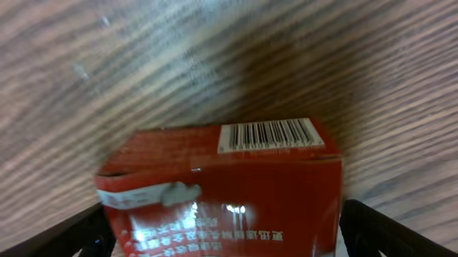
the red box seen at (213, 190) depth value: 7 cm
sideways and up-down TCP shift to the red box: Left by 0 cm; up by 3 cm
